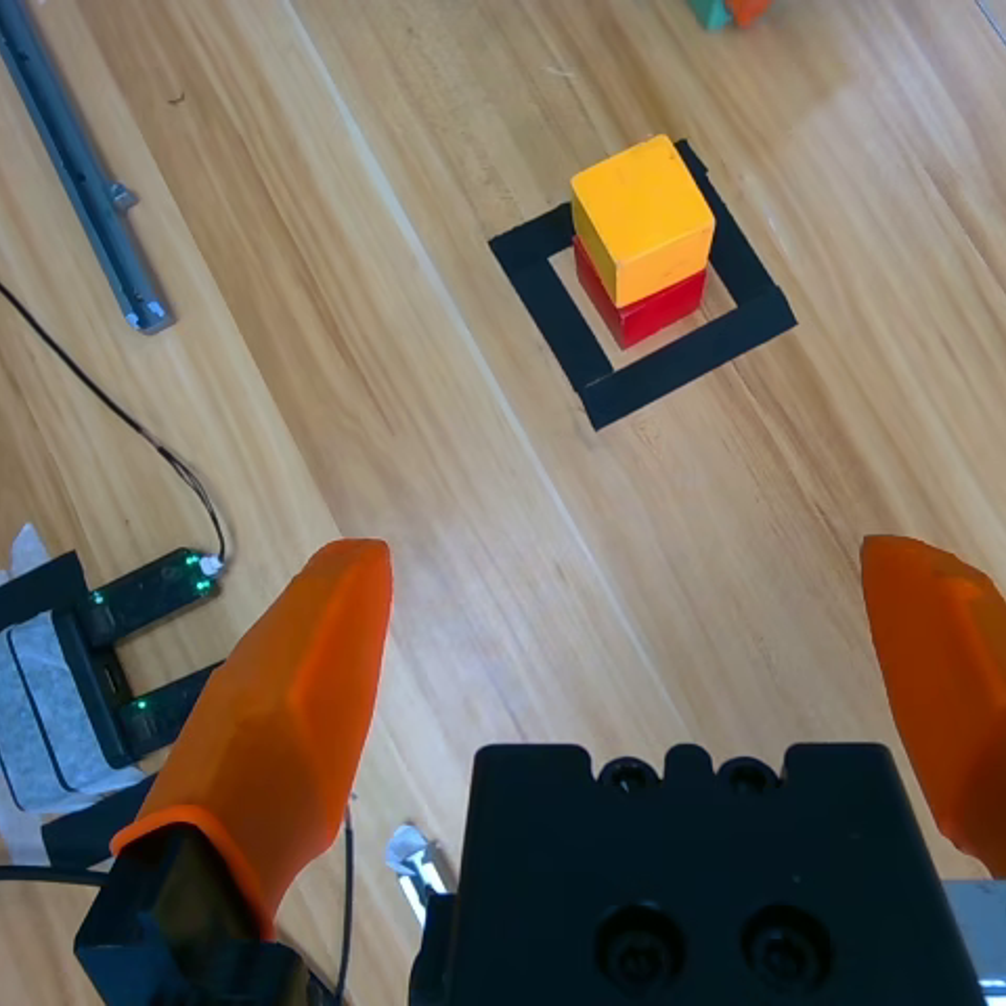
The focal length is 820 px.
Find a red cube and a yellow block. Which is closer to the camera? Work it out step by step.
Red cube: at (633, 323), depth ~ 34.5 cm
Yellow block: at (644, 219), depth ~ 29.5 cm
Comparison: 29.5 < 34.5
Closer: yellow block
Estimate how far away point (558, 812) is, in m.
0.076
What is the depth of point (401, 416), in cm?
36.5
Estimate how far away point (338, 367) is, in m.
0.368
